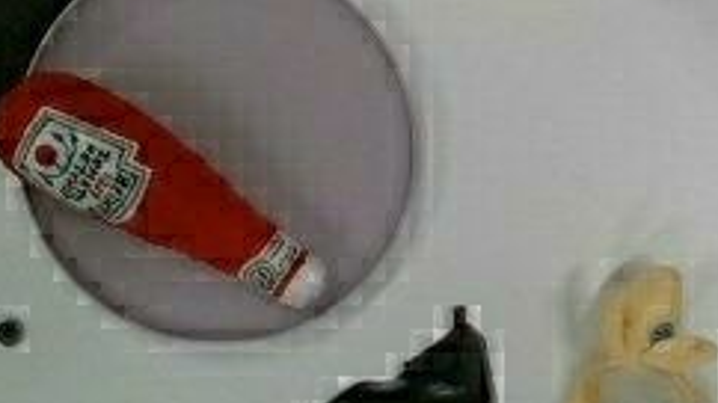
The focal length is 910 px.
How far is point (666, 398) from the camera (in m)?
0.607
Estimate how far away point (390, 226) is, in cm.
59.7
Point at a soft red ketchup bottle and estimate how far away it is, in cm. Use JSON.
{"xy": [149, 191], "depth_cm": 53.5}
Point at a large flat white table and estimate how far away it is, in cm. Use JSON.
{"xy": [621, 90], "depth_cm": 60.7}
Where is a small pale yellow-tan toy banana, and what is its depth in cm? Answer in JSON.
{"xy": [633, 354], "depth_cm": 60.4}
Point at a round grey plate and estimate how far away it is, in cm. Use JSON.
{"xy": [304, 63], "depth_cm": 60.1}
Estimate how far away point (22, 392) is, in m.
0.592
